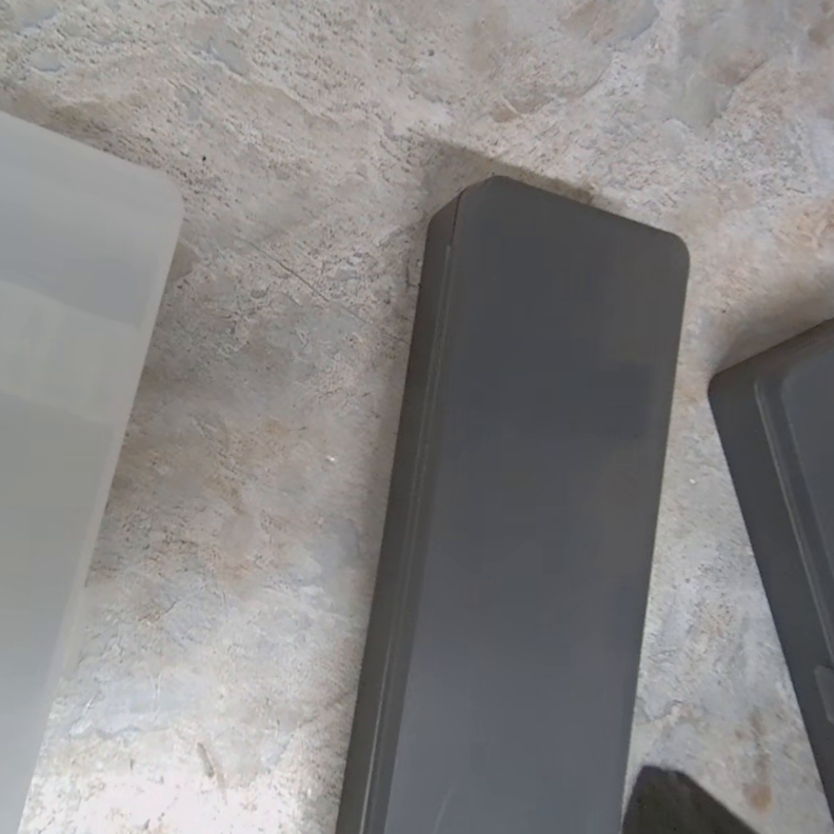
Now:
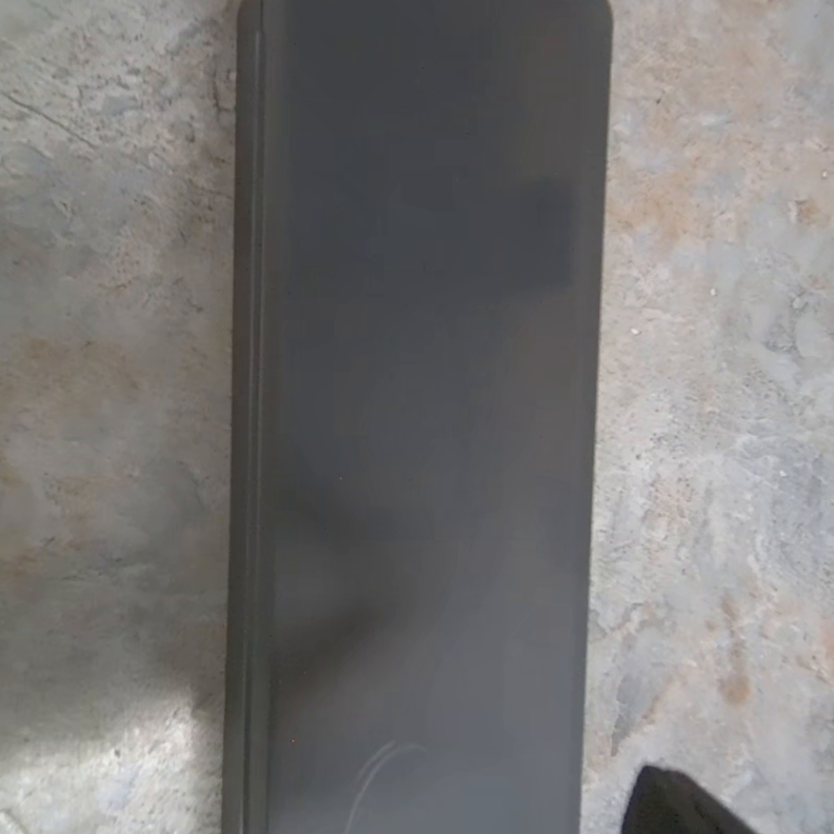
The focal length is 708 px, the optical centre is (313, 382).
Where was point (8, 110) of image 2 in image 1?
[278, 271]
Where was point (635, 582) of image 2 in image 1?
[677, 683]
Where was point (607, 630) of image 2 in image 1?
[650, 717]
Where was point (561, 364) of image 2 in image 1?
[630, 496]
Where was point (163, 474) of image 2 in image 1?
[337, 526]
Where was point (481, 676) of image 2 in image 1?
[549, 716]
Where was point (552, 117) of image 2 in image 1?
[639, 322]
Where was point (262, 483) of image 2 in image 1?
[414, 542]
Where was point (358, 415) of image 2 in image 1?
[484, 506]
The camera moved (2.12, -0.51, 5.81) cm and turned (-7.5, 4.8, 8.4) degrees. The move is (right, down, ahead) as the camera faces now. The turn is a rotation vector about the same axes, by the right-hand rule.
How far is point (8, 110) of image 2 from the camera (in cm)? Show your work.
Same point in image 1: (278, 271)
Lens distortion: small, but non-square pixels can throw off triangulation
Depth ≈ 11.8 cm
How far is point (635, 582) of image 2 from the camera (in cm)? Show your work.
Same point in image 1: (677, 683)
Lens distortion: small, but non-square pixels can throw off triangulation
Depth ≈ 17.1 cm
